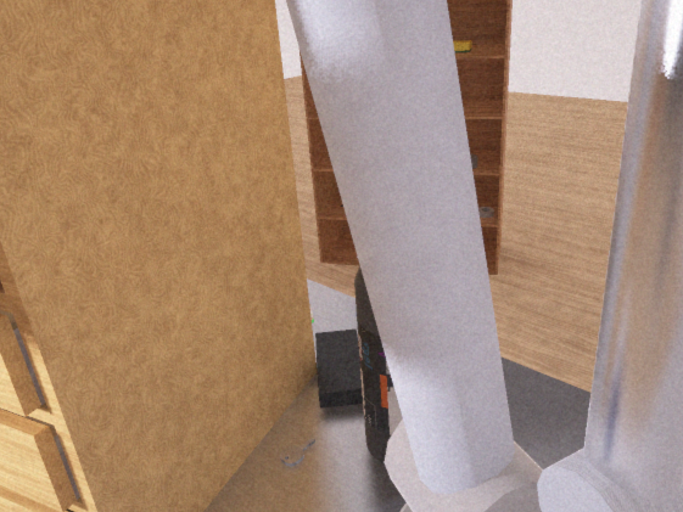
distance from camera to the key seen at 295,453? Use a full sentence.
The range from the camera to the key seen at 295,453 is 59.0 cm.
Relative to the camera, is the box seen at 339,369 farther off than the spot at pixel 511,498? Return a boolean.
true
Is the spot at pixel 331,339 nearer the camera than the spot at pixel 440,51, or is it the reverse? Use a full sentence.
The nearer to the camera, of the spot at pixel 331,339 and the spot at pixel 440,51, is the spot at pixel 440,51.
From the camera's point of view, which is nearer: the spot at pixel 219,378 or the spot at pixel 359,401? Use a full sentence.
Comparing the spot at pixel 219,378 and the spot at pixel 359,401, the smaller distance from the camera belongs to the spot at pixel 219,378.
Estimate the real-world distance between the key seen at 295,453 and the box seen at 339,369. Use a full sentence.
The estimated distance from the box seen at 339,369 to the key seen at 295,453 is 11.8 cm.
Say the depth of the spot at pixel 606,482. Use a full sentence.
The distance from the camera to the spot at pixel 606,482 is 28.7 cm.
